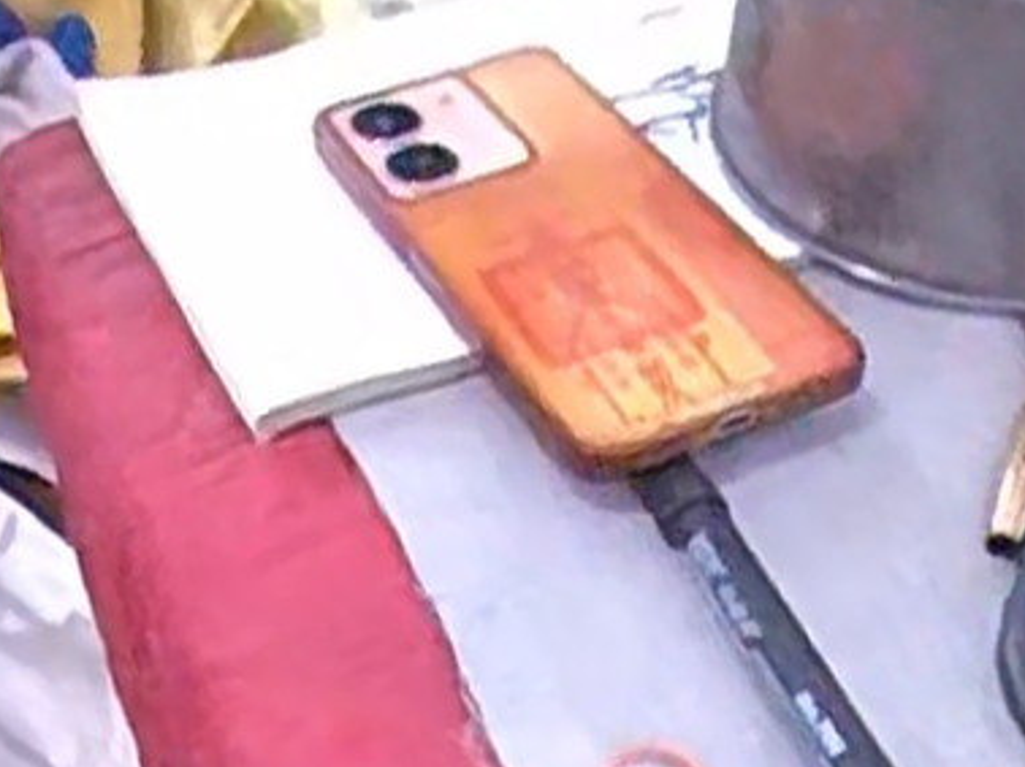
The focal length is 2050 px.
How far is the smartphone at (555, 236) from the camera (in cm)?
52.3
